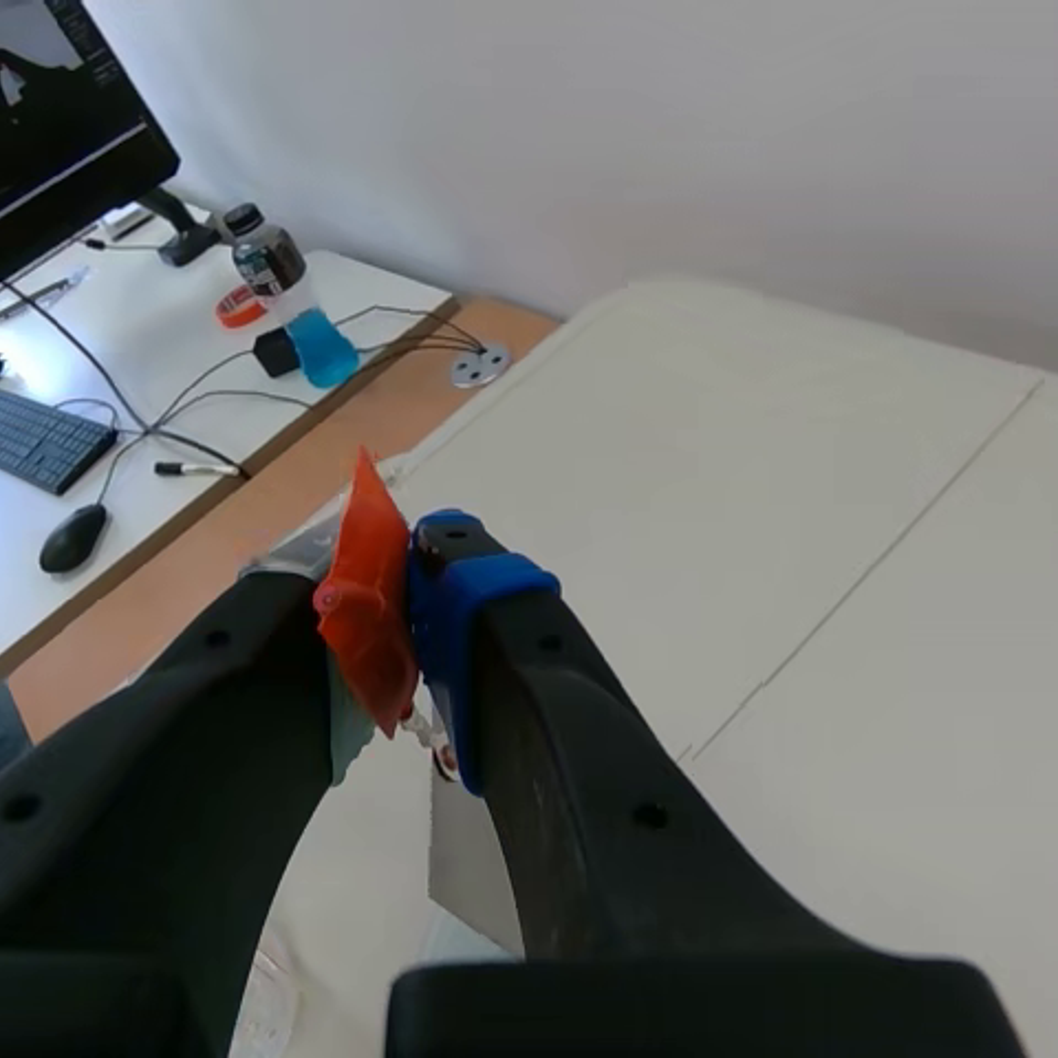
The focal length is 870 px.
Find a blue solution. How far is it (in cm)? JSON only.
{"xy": [327, 353], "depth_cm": 102.2}
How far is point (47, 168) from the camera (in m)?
1.194
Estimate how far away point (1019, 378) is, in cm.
41.4
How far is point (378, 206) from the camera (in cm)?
112.6
